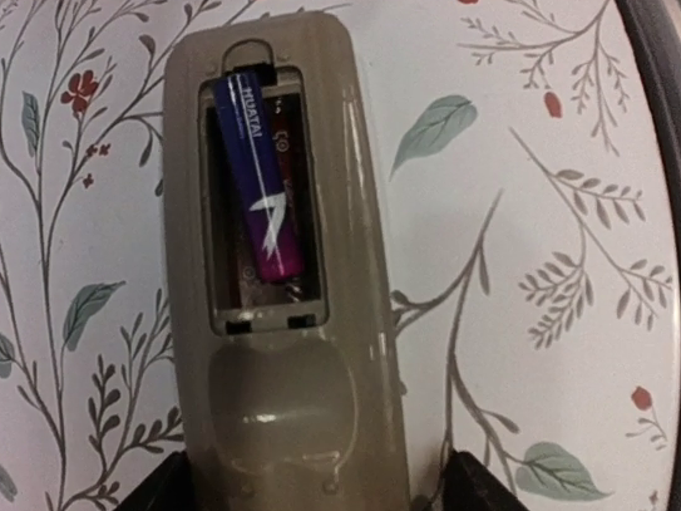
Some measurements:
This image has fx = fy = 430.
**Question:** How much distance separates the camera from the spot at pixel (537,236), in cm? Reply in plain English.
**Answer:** 10.4 cm.

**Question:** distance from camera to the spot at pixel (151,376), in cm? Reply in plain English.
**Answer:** 10.2 cm from the camera.

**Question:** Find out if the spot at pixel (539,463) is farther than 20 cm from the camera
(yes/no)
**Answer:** No.

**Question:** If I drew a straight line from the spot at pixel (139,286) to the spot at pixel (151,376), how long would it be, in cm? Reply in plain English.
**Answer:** Looks like 2.4 cm.

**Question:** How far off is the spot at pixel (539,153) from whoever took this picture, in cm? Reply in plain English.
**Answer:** It's 10.7 cm away.

